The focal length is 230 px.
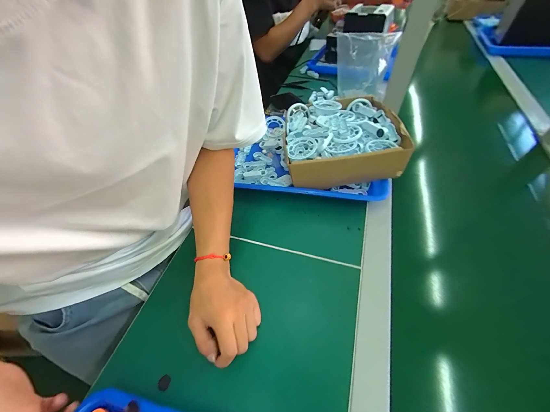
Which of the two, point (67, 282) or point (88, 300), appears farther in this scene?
point (88, 300)

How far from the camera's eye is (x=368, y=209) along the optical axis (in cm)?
42.7

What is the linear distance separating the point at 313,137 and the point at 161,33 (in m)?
0.305

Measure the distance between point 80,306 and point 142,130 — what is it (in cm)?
33.3

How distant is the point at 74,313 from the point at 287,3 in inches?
43.08

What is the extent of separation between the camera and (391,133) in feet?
1.420

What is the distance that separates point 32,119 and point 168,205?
0.162 meters

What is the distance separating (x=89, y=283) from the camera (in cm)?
35.2

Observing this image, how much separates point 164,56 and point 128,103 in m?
0.046

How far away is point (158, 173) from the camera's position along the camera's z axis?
253 mm

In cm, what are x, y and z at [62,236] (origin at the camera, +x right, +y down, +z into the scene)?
(-20.5, 2.9, 22.6)

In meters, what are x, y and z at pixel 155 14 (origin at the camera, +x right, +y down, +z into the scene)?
(-0.084, -0.135, 0.165)

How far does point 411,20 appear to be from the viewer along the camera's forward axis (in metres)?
0.426

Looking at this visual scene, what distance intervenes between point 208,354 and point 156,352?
0.098 m

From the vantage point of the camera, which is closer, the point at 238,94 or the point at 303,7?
the point at 238,94

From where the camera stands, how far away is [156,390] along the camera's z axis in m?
0.300

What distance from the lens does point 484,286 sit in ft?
3.279

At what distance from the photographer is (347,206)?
42.9 centimetres

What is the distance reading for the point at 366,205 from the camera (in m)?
0.427

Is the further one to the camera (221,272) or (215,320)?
(221,272)

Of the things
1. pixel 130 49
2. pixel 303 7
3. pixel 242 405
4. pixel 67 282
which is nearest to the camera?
pixel 130 49

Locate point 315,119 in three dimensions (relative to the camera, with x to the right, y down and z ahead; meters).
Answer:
(0.082, -0.177, 0.477)

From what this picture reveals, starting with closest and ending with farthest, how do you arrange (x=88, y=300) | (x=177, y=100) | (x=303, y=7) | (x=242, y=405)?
(x=177, y=100)
(x=242, y=405)
(x=88, y=300)
(x=303, y=7)
